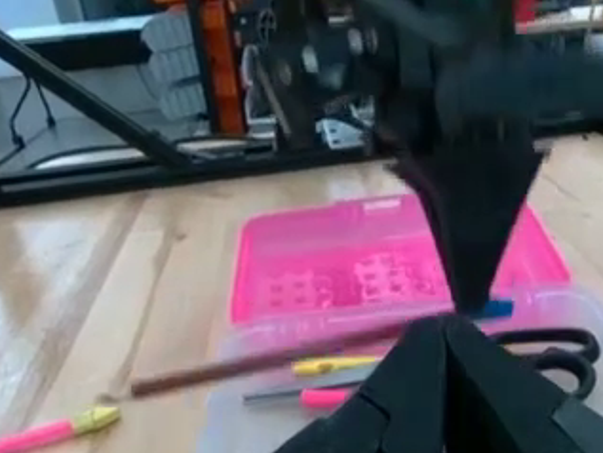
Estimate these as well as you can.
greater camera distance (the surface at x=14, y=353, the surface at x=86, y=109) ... The surface at x=86, y=109.
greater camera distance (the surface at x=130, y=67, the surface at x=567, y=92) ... The surface at x=130, y=67.
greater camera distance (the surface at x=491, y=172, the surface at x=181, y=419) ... The surface at x=181, y=419.
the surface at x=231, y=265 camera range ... 49.1 cm.
